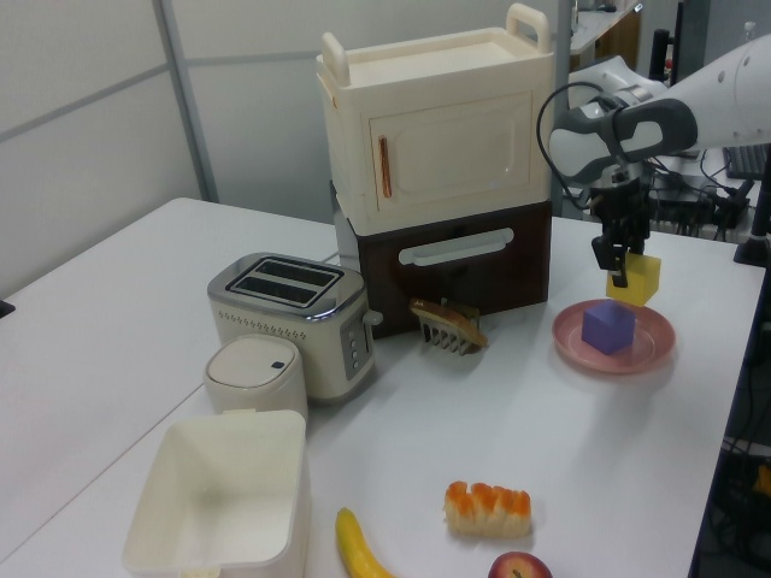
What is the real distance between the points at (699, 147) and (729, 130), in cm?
4.3
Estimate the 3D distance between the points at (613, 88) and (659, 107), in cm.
20.9
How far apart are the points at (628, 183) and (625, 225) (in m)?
0.067
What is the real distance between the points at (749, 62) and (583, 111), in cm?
25.9
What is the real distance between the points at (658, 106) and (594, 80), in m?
0.231
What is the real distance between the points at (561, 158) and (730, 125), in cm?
24.6
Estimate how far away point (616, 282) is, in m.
1.180
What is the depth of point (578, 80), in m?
1.040
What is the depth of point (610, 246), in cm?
112.5
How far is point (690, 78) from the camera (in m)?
0.800
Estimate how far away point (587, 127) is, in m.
0.925
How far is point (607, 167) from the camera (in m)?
0.968
